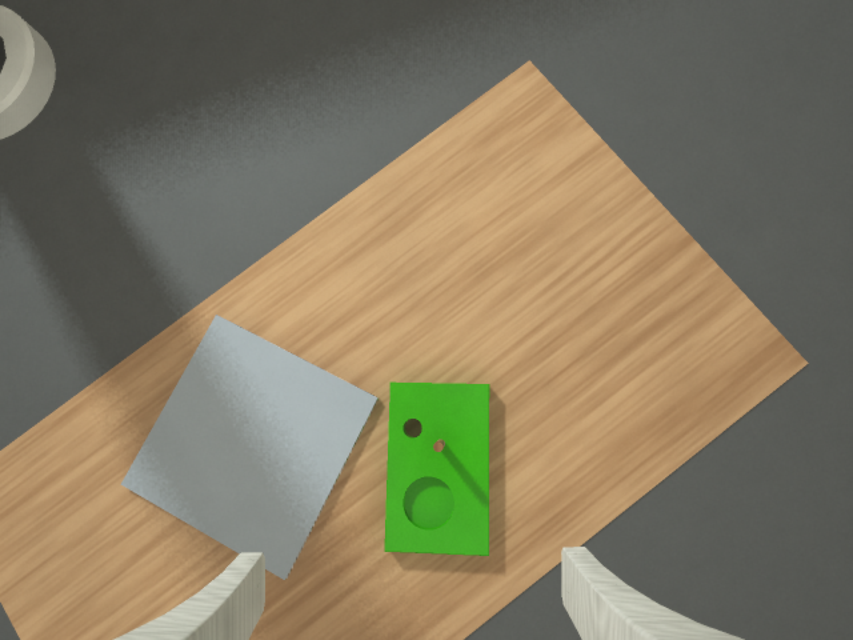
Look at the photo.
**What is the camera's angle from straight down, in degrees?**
11°

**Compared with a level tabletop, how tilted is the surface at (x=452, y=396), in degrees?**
0°

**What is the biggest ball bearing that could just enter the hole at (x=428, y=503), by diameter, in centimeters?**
2.7 centimeters

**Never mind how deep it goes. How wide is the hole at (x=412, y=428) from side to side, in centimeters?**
1.0 centimeters

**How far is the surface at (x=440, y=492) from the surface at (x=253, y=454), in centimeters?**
10.7 centimeters

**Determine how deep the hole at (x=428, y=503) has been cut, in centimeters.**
0.5 centimeters

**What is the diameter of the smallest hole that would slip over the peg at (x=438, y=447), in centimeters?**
0.5 centimeters

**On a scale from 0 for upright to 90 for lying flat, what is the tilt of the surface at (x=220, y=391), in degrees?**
90°

